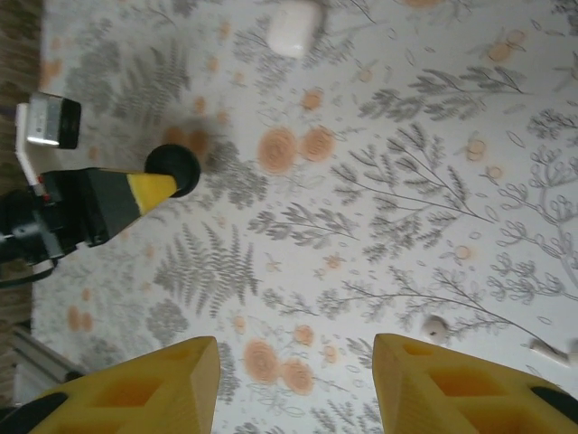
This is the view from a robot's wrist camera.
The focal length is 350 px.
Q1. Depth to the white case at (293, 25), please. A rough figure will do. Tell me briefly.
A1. Somewhere near 11 inches.

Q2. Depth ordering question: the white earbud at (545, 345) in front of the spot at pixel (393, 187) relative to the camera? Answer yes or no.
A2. Yes.

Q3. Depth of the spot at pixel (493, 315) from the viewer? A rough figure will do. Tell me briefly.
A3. About 9 inches from the camera.

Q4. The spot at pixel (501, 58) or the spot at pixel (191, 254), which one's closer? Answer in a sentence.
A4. The spot at pixel (501, 58) is closer.

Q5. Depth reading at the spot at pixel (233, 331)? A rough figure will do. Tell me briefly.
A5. Close to 14 inches.

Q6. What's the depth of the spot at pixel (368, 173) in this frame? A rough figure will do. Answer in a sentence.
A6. The depth is 11 inches.

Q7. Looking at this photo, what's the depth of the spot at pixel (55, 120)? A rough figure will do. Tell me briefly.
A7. Looks like 11 inches.

